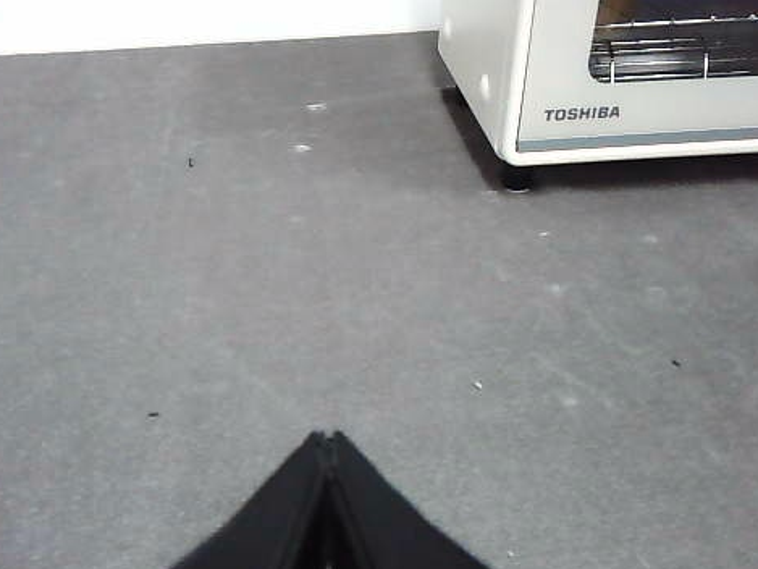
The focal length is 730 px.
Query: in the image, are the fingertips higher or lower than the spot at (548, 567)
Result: Higher.
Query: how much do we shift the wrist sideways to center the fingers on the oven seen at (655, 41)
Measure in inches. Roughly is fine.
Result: Right by 7 in.
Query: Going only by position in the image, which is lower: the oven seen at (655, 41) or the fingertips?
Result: The fingertips.
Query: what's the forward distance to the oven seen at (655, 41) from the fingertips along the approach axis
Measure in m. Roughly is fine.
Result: Approximately 0.29 m.
